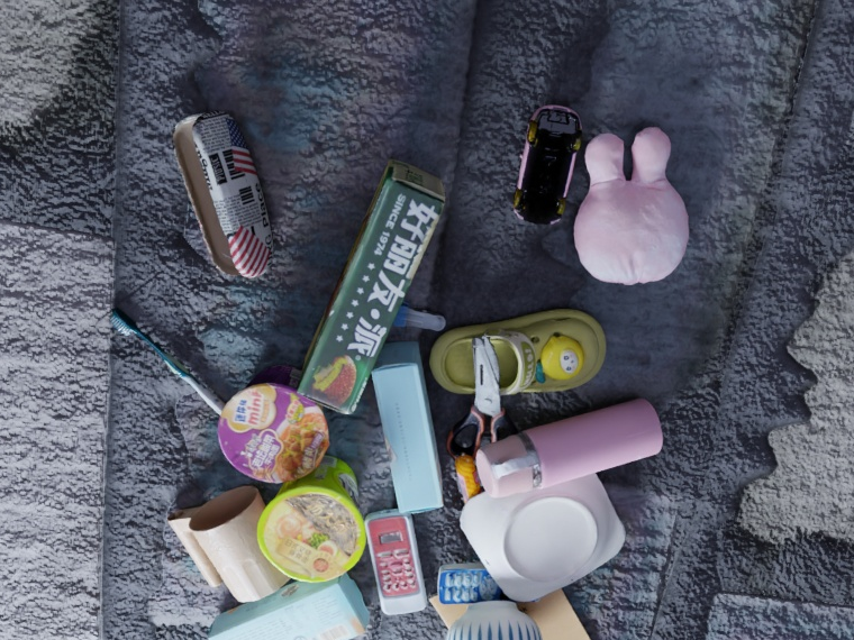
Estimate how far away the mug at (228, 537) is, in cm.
116.2
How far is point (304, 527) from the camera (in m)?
1.065
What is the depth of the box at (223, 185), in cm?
100.7
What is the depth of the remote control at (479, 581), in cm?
121.4
